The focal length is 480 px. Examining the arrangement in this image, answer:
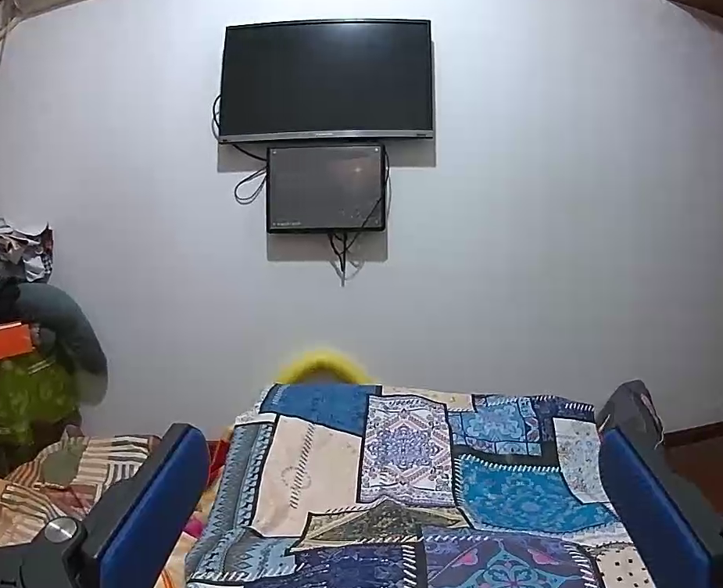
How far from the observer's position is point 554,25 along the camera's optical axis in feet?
5.117

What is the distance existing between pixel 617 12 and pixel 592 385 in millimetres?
1571

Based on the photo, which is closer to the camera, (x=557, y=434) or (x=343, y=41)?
(x=557, y=434)

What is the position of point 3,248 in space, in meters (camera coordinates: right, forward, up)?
(-1.298, 1.373, 0.161)

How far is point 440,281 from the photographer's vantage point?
66.29 inches

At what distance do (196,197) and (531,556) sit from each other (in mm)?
1552

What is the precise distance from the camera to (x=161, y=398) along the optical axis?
1.729m

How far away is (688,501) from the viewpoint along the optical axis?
7.9cm

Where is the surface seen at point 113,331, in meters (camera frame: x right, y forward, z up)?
(-0.970, 1.694, -0.146)

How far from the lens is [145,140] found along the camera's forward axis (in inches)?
63.51

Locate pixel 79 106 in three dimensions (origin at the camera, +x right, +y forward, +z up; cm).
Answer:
(-115.5, 159.1, 74.3)

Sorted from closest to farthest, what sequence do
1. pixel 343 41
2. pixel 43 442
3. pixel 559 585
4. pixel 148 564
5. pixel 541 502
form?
1. pixel 148 564
2. pixel 559 585
3. pixel 541 502
4. pixel 43 442
5. pixel 343 41

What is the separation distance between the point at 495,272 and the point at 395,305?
37.7 centimetres

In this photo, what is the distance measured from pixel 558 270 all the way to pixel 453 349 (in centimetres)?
49.2

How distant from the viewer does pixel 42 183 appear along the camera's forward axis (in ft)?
5.317

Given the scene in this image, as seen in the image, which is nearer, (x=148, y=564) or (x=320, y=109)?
(x=148, y=564)

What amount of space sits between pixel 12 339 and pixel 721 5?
10.310 ft

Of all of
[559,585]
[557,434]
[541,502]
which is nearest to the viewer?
[559,585]

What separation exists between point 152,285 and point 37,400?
2.025 feet

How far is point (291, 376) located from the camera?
172.0cm

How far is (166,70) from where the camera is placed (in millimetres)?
1582

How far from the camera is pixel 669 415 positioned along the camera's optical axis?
1772 millimetres

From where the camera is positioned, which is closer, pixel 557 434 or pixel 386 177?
pixel 557 434
